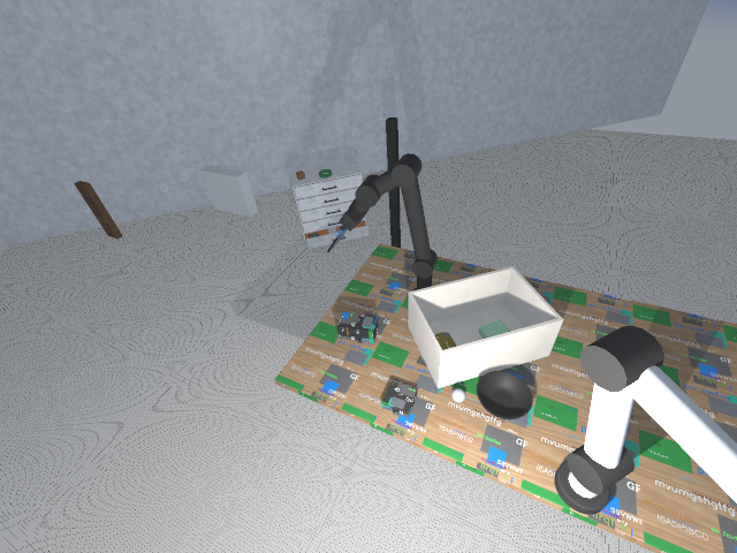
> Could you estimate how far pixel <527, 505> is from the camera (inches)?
58.6 inches.
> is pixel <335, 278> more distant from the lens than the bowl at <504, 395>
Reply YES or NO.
YES.
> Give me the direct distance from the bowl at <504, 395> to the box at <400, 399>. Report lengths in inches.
12.1 inches.
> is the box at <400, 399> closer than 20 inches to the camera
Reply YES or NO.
NO.
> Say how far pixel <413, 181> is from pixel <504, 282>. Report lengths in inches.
20.0 inches.
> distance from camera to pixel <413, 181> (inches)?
40.9 inches.
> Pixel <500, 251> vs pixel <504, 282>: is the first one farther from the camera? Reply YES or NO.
YES.
